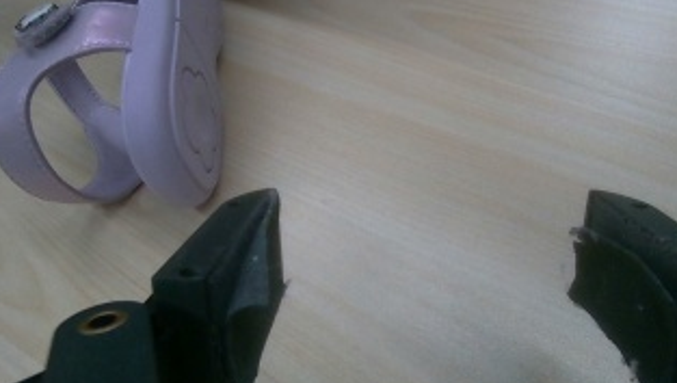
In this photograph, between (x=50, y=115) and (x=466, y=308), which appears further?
(x=50, y=115)

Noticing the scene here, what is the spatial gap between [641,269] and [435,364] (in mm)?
72

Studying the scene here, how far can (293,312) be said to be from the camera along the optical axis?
0.148 meters

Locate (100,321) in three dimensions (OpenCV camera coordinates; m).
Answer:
(-0.033, 0.018, 0.069)

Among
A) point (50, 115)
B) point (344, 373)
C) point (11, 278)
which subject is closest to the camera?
point (344, 373)

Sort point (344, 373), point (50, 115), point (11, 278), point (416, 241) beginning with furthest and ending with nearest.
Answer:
1. point (50, 115)
2. point (11, 278)
3. point (416, 241)
4. point (344, 373)

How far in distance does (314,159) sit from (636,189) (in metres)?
0.115

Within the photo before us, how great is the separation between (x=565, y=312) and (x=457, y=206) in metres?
0.048

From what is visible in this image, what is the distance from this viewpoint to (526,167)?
0.161 metres

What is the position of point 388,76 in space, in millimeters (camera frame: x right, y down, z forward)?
(22, -50, 205)

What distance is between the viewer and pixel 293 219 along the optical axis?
0.170m

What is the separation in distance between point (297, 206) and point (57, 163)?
0.116m

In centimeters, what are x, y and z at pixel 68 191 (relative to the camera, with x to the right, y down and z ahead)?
(-9.0, 0.0, 16.7)

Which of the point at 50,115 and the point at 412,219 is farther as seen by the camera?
the point at 50,115

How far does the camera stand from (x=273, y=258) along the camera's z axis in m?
0.093

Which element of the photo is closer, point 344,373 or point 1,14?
point 344,373

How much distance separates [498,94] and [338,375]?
0.403 ft

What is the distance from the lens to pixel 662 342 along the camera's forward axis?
6.6 centimetres

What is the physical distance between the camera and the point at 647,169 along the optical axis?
149 mm

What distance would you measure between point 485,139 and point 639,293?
0.107 m

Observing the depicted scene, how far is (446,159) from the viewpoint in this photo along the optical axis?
0.561 feet

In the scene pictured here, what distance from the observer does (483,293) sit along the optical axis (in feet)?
0.451

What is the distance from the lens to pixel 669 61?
0.175m
